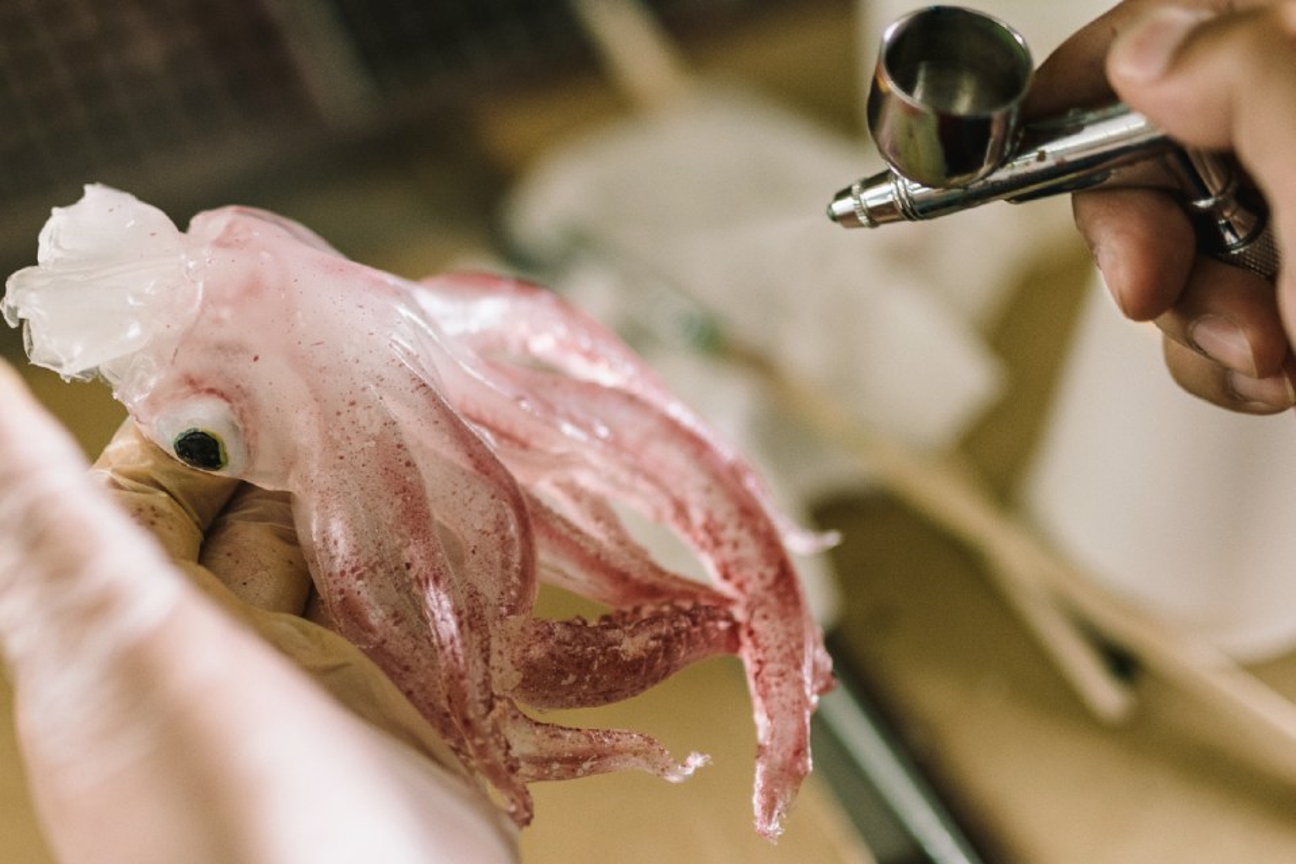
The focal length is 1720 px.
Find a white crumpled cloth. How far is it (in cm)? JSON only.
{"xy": [771, 274], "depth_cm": 63.5}
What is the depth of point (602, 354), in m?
0.323
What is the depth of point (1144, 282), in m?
0.324
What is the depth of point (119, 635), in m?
0.241
